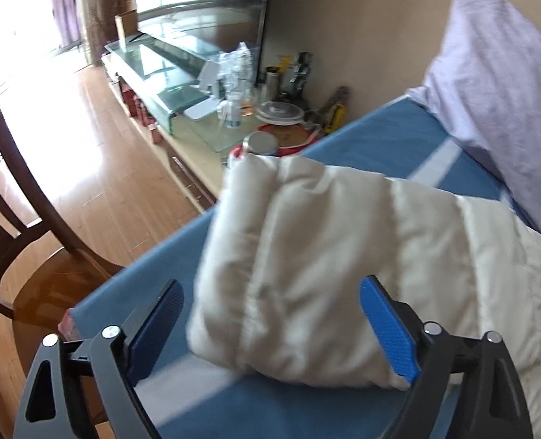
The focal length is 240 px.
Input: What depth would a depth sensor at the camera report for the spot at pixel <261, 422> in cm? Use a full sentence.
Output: Looking through the camera, the spot at pixel <261, 422> is about 10.2 cm away.
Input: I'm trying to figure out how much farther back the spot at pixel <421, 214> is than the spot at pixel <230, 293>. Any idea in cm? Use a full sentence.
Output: Behind the spot at pixel <230, 293>, at a greater camera distance, sits the spot at pixel <421, 214>, by 4.0 cm.
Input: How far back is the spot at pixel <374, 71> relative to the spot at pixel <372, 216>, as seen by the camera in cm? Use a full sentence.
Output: The extra depth of the spot at pixel <374, 71> over the spot at pixel <372, 216> is 36.2 cm.
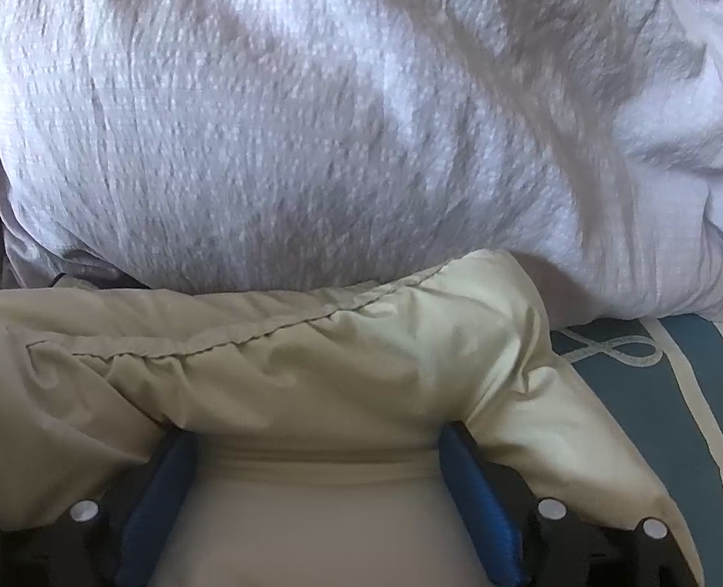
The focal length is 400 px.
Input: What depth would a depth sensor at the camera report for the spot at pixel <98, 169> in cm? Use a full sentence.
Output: Looking through the camera, the spot at pixel <98, 169> is about 10.5 cm away.
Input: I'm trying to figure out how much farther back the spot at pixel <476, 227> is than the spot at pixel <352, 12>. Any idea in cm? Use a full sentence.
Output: Behind the spot at pixel <352, 12>, at a greater camera distance, sits the spot at pixel <476, 227>, by 4.6 cm.
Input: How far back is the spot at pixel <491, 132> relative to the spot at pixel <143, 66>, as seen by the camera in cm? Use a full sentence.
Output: The extra depth of the spot at pixel <491, 132> over the spot at pixel <143, 66> is 2.2 cm.
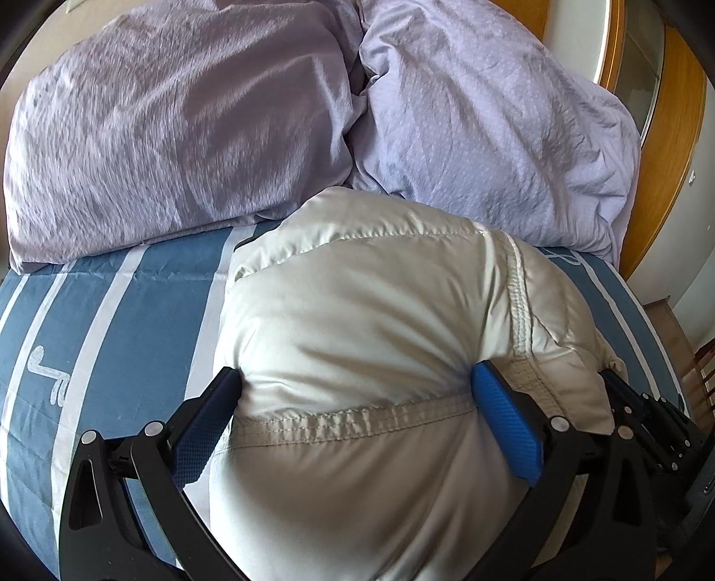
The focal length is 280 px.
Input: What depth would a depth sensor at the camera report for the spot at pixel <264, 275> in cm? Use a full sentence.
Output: Looking through the camera, the spot at pixel <264, 275> is about 12.5 cm away.
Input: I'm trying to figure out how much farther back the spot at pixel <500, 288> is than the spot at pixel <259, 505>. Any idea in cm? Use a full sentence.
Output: Behind the spot at pixel <259, 505>, at a greater camera distance, sits the spot at pixel <500, 288>, by 4.8 cm.
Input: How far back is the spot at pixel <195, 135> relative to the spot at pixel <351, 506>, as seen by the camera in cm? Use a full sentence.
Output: The extra depth of the spot at pixel <195, 135> over the spot at pixel <351, 506> is 12.2 cm.
